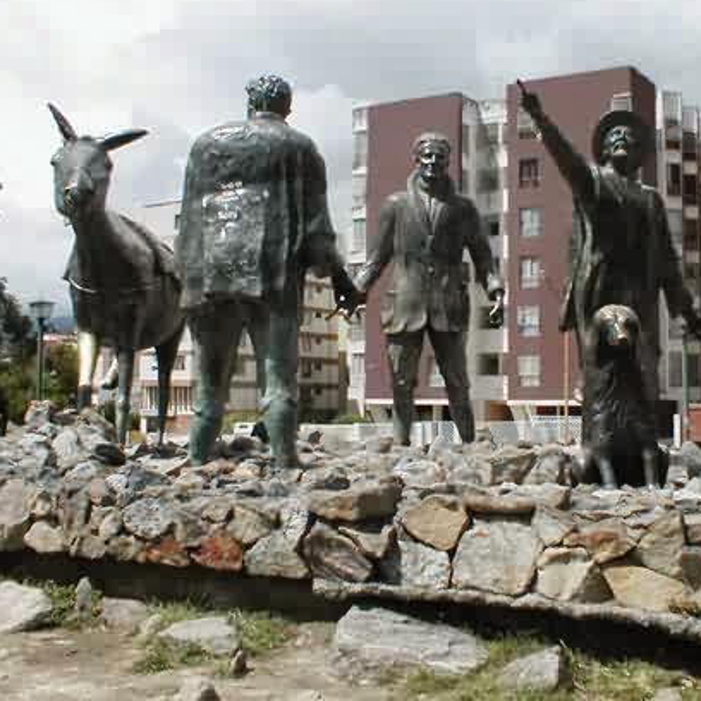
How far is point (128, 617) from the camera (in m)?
4.879
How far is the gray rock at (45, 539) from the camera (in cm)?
515.2
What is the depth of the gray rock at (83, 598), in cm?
503.5
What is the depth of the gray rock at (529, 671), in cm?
387.9
